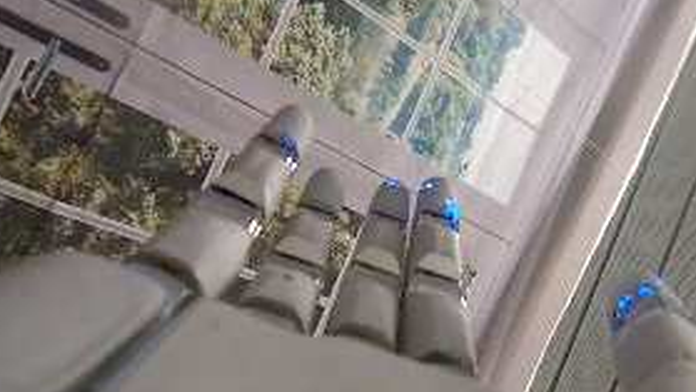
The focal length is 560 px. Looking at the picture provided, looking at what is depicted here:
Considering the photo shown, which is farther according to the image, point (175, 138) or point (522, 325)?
point (522, 325)

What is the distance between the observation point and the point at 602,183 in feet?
2.73

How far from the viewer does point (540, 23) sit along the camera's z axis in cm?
77.8

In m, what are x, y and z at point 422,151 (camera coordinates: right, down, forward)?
(0.106, -0.056, 0.751)

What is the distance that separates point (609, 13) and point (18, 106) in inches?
30.15

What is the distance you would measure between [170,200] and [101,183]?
0.220 ft

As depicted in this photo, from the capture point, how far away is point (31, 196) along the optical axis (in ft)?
2.02

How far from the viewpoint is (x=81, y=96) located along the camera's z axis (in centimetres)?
61.6

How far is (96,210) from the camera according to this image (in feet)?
2.09

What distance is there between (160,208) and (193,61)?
0.498 ft

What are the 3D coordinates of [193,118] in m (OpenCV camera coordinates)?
(-0.161, -0.077, 0.653)

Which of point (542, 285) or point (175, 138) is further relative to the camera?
point (542, 285)

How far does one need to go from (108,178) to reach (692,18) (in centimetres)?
87.2

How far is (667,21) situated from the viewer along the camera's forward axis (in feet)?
2.75

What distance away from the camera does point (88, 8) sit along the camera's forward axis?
60.4 cm

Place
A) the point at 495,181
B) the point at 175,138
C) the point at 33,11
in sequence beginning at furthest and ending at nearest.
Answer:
the point at 495,181
the point at 175,138
the point at 33,11

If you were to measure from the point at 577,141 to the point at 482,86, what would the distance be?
19.6cm

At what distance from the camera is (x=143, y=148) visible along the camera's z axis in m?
0.64

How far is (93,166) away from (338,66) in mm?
280

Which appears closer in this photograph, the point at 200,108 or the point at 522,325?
the point at 200,108

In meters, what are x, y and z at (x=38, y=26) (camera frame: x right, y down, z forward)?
(-0.283, -0.147, 0.594)

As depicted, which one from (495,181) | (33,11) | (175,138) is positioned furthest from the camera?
(495,181)

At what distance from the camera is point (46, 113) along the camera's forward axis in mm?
609
